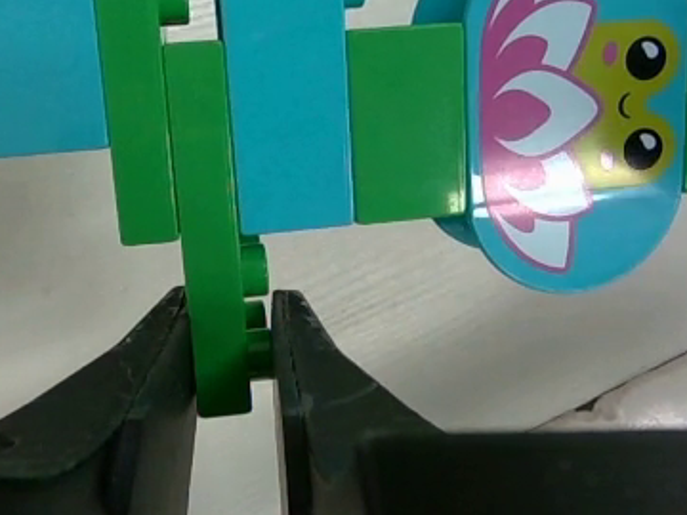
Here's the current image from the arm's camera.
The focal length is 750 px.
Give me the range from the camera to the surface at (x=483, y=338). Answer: 0.282 m.
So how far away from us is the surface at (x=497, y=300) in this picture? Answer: 0.283 m.
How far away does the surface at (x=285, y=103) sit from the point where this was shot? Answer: 0.114 m.
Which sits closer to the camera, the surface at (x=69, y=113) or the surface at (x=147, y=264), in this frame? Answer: The surface at (x=69, y=113).
